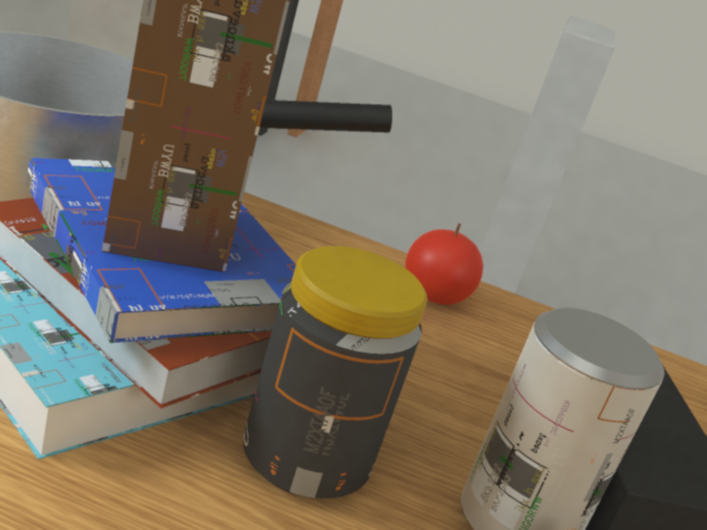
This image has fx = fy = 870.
- depth gap point (x=87, y=186) vs the can seen at (x=561, y=424): 12 centimetres
- the jar seen at (x=333, y=371) depth from viewpoint: 41 centimetres
- point (x=278, y=293)-point (x=294, y=327) closer to camera: point (x=294, y=327)
- distance the jar seen at (x=333, y=371) to the can seen at (x=561, y=424): 11 centimetres
- point (x=397, y=230) depth estimate: 296 centimetres
- viewer distance to point (x=77, y=353): 45 centimetres
